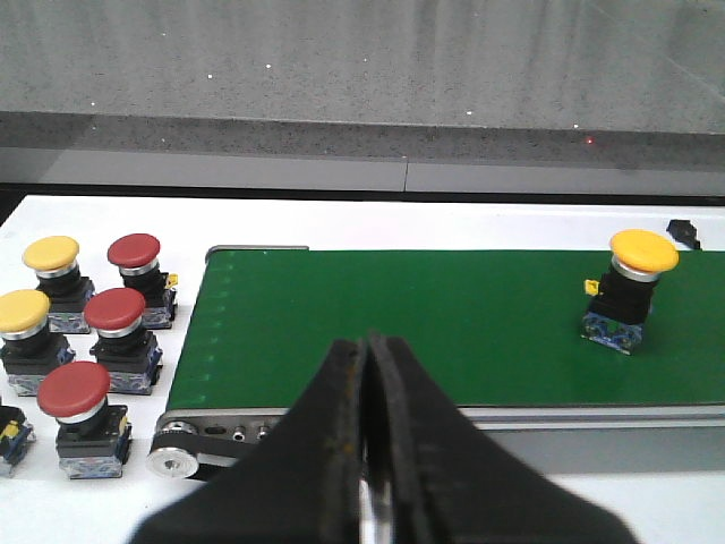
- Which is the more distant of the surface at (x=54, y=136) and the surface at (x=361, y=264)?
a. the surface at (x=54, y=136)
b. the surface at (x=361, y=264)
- a. the surface at (x=54, y=136)
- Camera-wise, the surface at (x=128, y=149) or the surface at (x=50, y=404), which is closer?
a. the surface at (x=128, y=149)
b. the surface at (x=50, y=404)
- b. the surface at (x=50, y=404)
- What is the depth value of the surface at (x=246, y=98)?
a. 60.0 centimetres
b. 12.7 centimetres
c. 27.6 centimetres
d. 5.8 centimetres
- a. 60.0 centimetres
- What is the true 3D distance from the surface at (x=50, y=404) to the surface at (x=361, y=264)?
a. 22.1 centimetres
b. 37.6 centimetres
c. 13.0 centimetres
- a. 22.1 centimetres
